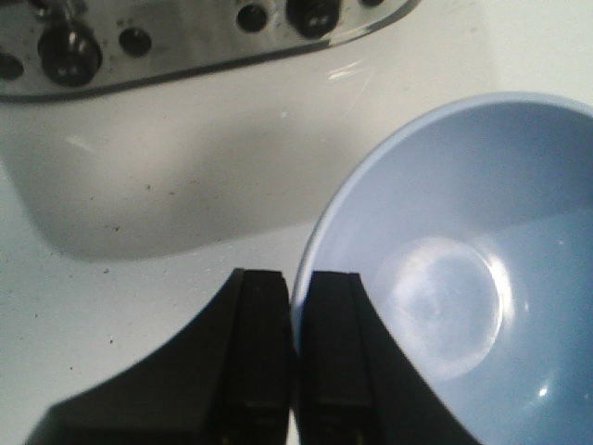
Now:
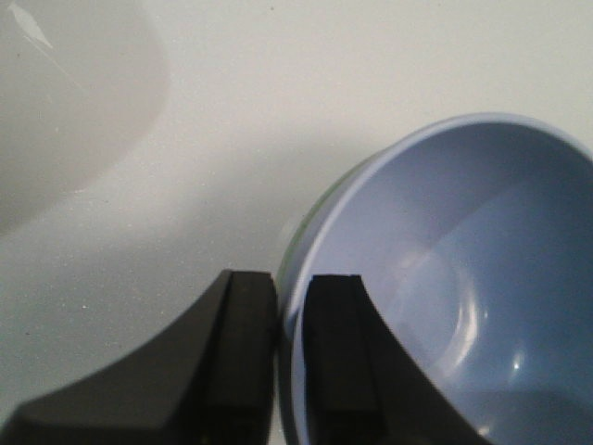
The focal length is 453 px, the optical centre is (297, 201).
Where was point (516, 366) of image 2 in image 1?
out of view
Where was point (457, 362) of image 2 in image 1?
out of view
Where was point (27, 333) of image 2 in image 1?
hidden
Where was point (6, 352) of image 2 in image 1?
hidden
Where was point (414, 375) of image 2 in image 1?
on the gripper
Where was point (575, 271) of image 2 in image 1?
out of view
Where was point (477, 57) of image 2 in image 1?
out of view
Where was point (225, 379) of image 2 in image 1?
on the gripper
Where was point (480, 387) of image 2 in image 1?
out of view
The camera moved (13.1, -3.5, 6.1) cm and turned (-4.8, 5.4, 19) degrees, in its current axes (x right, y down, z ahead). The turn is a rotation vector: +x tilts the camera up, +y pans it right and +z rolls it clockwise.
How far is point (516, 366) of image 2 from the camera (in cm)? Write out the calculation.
In image 1: out of view, so can't triangulate
Depth by eye ≈ 17.7 cm
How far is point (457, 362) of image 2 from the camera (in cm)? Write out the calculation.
In image 1: out of view, so can't triangulate
Depth by eye ≈ 18.1 cm
